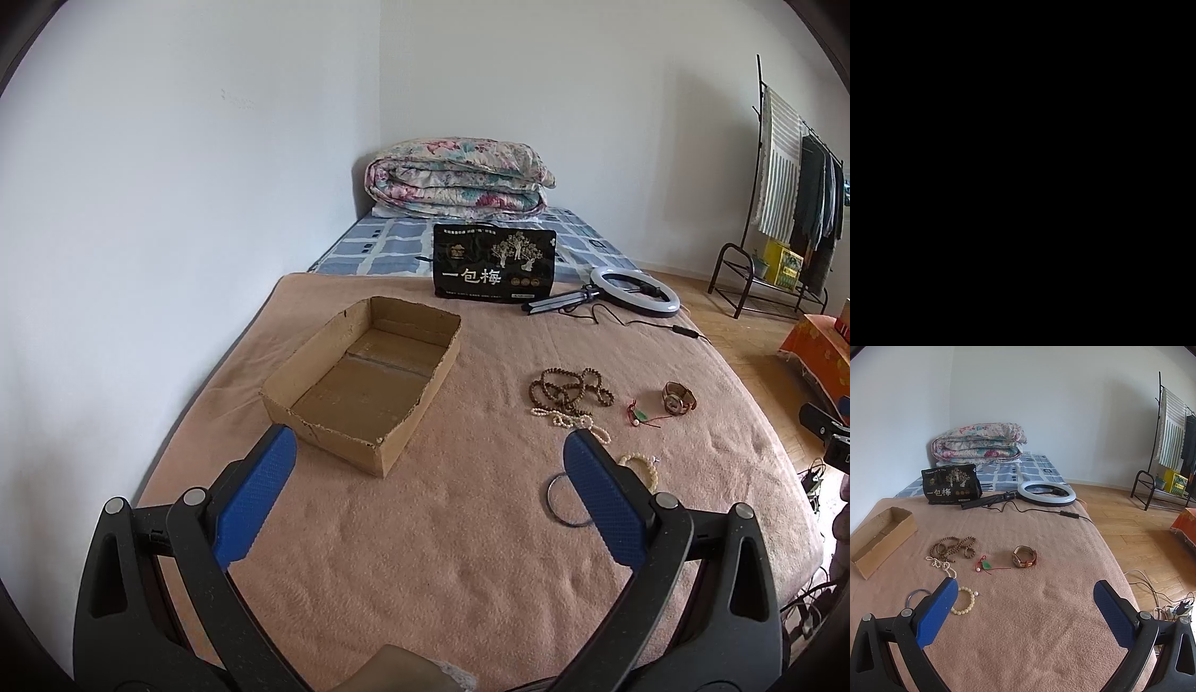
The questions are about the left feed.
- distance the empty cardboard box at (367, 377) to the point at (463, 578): 29.0 centimetres.
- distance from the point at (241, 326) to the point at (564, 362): 57.3 centimetres.
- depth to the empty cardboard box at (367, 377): 44.9 centimetres.
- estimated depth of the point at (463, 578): 23.4 centimetres.
